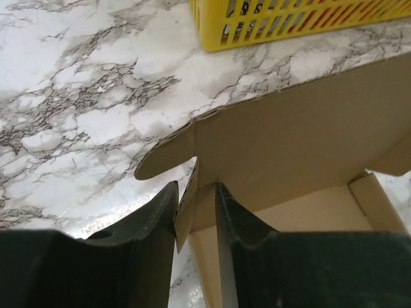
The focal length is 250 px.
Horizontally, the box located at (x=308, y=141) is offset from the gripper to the right.
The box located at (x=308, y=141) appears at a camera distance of 16.1cm.
